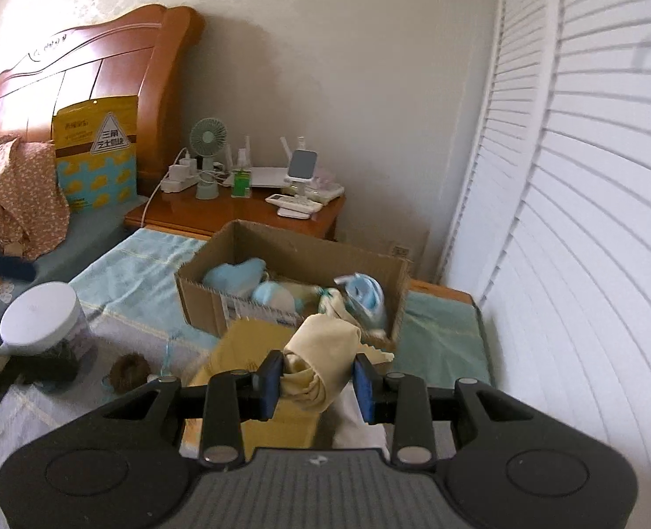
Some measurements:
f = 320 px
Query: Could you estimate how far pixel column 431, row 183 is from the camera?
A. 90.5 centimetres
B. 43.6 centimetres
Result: A
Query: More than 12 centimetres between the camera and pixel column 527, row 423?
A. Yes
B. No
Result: B
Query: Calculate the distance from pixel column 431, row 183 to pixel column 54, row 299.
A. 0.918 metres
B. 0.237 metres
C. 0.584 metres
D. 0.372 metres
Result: A
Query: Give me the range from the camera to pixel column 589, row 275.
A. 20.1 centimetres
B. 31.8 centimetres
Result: A
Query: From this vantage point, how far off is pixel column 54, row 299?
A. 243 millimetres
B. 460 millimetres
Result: A
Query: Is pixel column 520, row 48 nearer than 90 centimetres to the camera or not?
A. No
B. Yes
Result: B
